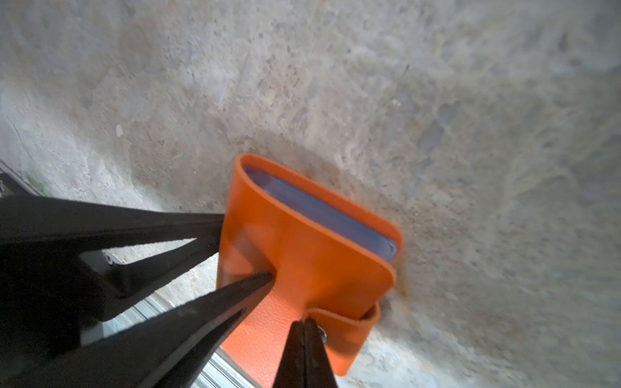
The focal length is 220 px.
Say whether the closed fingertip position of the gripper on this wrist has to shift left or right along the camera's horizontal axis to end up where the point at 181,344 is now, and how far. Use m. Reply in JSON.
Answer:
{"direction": "left", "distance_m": 0.033}

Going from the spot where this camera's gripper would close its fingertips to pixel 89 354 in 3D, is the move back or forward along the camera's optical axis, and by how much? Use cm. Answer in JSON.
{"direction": "back", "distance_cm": 4.2}

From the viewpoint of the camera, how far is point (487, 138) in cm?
6.1

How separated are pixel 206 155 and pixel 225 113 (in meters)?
0.025

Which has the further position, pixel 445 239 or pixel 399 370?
pixel 399 370

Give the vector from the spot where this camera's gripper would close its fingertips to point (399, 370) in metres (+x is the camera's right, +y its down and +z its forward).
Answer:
(0.048, 0.020, 0.007)

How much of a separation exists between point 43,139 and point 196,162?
0.201 meters

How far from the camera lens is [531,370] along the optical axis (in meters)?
0.075

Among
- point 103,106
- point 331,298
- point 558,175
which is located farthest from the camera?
point 103,106

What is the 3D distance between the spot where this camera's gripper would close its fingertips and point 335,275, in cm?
3.5

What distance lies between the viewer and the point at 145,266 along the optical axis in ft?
0.360

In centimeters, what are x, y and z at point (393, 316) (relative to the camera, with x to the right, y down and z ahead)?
(4.0, 4.3, 9.3)

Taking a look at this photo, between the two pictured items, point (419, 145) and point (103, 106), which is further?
point (103, 106)

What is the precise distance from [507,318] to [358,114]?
3.23 inches

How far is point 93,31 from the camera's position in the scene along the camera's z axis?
12.1 cm

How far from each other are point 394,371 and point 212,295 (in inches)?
3.59

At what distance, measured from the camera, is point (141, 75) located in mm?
115

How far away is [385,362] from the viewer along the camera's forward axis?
0.340 feet

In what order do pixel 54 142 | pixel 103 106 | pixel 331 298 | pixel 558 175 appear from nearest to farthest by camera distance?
pixel 558 175 < pixel 331 298 < pixel 103 106 < pixel 54 142

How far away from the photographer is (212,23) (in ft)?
0.287

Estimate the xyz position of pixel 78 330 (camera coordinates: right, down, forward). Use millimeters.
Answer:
(-93, 48, 91)

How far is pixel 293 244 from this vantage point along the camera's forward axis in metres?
0.083

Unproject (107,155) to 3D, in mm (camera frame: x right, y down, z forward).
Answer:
(-139, -37, 158)

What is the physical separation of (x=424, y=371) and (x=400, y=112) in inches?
3.99

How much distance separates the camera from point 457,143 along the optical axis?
0.212 feet

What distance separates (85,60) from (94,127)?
0.132ft

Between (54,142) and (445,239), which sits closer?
(445,239)
